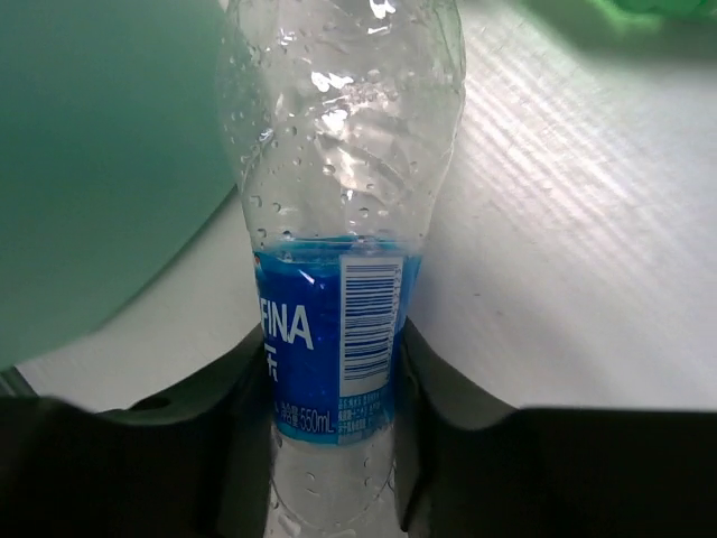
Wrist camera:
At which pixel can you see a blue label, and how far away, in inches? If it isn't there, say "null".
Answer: (337,325), 3.9 inches
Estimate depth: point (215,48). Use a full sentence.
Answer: Seen from the camera, point (215,48) lies at a depth of 6.7 inches.
